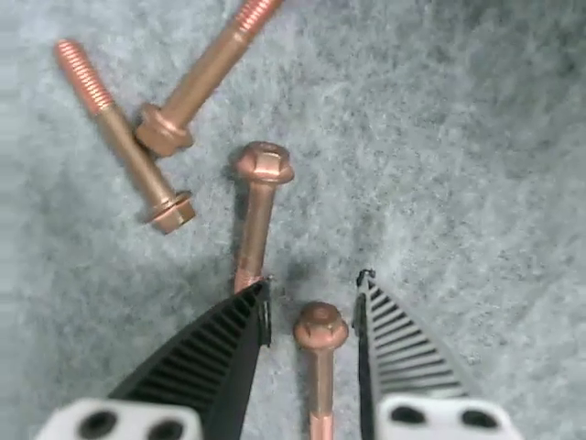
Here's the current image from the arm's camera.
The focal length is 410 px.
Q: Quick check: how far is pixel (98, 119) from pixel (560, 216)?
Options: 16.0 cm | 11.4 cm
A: 16.0 cm
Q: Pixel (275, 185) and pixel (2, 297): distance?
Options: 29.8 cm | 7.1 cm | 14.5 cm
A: 14.5 cm
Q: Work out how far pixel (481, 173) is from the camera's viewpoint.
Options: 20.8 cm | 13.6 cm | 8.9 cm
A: 13.6 cm
